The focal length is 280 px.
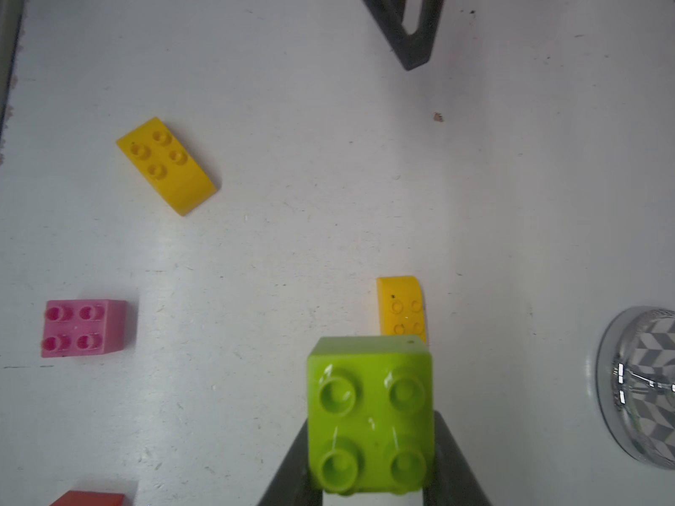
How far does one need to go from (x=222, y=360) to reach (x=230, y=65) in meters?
0.226

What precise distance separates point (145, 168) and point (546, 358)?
0.371m

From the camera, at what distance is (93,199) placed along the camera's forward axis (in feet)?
0.689

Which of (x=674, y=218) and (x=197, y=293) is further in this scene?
(x=674, y=218)

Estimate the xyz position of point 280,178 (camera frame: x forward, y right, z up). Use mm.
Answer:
(240, -46, 58)

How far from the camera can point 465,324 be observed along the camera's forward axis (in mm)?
253

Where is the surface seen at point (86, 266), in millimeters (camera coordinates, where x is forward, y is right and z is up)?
(202, -173, -9)

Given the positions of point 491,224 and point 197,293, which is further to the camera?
point 491,224

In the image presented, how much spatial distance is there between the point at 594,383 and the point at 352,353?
13.04 inches

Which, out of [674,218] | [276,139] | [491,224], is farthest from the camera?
[674,218]

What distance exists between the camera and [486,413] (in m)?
0.243

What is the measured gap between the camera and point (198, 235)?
0.722ft

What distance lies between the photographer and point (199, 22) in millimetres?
249

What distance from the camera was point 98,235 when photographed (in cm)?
20.7

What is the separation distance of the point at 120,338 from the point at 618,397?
0.421 m

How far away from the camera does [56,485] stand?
178 mm

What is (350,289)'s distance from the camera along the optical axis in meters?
0.237
